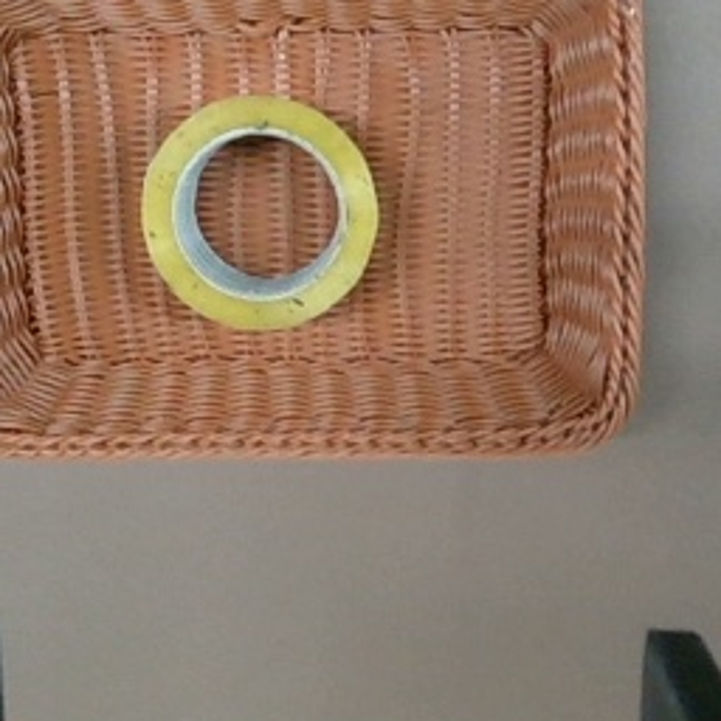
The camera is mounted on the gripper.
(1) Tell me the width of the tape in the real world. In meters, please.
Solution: 0.111
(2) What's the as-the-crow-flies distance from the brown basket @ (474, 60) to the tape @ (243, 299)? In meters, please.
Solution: 0.171
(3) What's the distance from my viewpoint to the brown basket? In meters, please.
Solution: 0.561
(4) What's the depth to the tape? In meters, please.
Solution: 0.525
